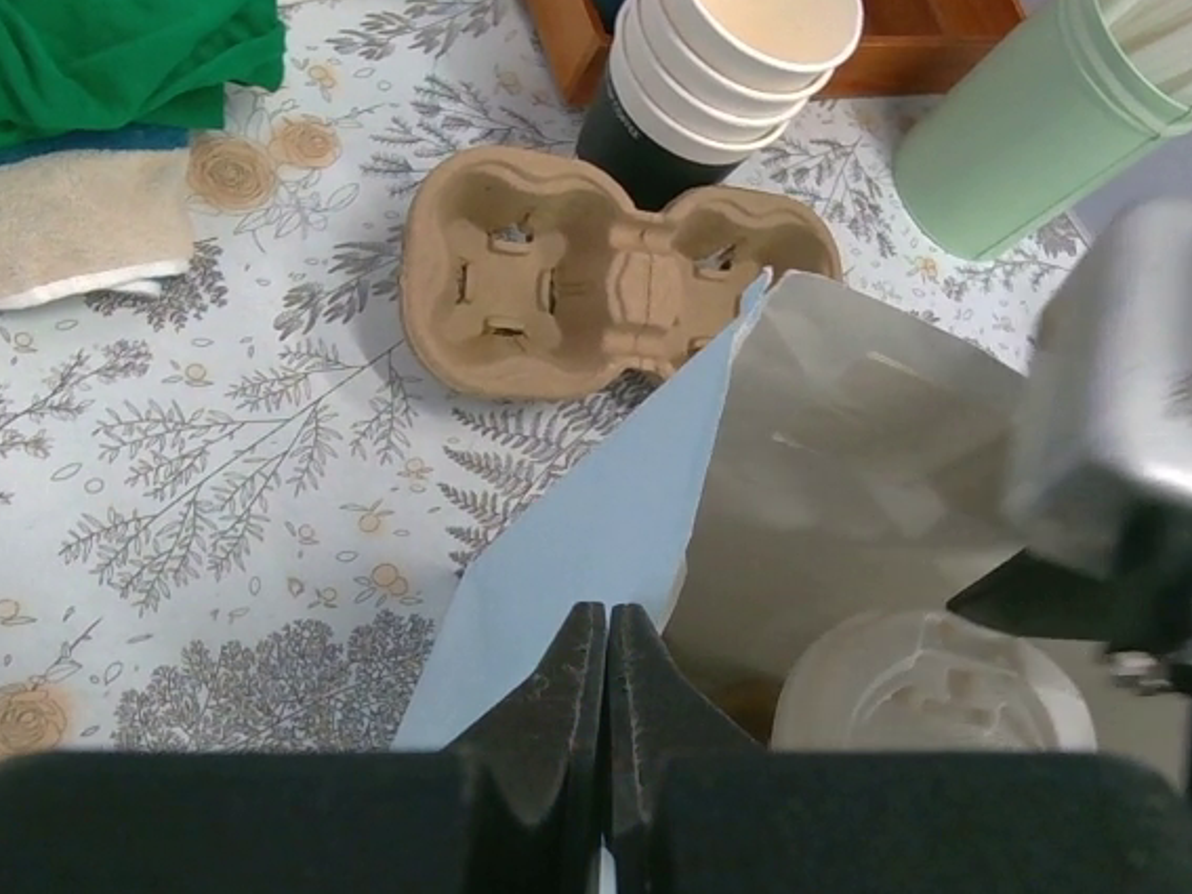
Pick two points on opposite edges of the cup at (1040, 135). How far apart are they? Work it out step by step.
Real size ~ 15.0 cm
Edges: (928, 234), (1128, 58)
Size in the image = sqrt((1128 - 928)**2 + (234 - 58)**2) = 266 px
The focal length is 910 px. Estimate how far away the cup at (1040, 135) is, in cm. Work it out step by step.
Depth = focal length * real size / size in the image = 910 * 15.0 / 266 = 51.3 cm
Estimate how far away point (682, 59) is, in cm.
35.4
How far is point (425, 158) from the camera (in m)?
0.46
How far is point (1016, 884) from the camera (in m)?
0.03
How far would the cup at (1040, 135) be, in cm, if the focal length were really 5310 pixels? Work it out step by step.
Depth = focal length * real size / size in the image = 5310 * 15.0 / 266 = 299.4 cm
